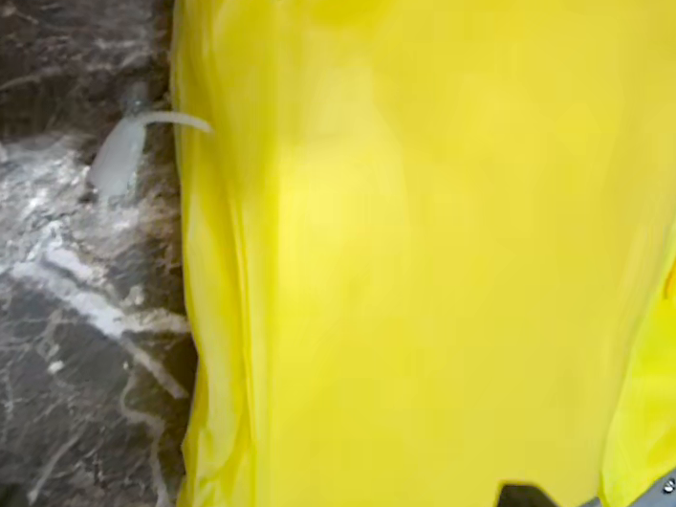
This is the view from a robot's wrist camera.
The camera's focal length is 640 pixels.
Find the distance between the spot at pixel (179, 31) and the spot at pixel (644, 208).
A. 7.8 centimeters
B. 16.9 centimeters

B.

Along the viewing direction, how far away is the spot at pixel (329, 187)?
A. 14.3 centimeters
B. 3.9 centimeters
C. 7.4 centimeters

A.

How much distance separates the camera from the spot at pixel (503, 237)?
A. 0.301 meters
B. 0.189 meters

B.

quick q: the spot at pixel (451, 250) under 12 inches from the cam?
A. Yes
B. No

A.

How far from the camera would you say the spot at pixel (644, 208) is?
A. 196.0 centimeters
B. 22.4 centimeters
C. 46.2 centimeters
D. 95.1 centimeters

B.

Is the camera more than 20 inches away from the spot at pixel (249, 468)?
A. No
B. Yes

A.

